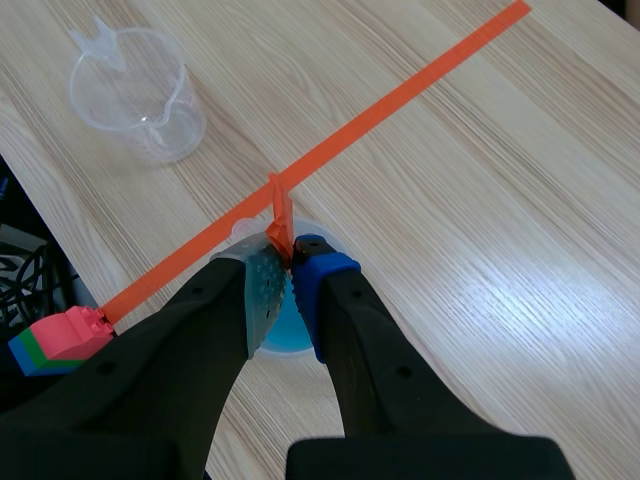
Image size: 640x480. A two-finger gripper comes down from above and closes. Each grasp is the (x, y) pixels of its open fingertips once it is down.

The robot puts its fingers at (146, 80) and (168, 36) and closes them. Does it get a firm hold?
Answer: Yes

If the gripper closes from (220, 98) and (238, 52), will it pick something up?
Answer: No

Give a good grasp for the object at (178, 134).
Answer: [[162, 98], [218, 114]]

